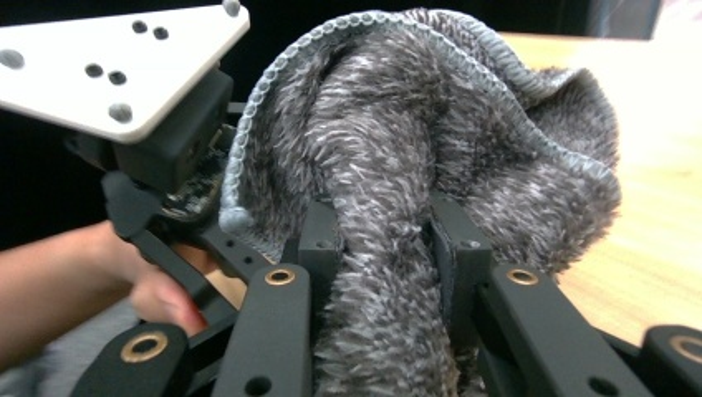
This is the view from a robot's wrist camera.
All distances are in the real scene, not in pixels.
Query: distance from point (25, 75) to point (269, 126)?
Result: 0.067 m or so.
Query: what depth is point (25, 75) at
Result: 0.095 m.
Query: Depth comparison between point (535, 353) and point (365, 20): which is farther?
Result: That would be point (365, 20).
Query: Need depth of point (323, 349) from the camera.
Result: Around 0.070 m.
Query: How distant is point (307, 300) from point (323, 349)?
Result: Looks like 0.014 m.
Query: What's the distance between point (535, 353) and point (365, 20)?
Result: Estimated: 0.083 m.
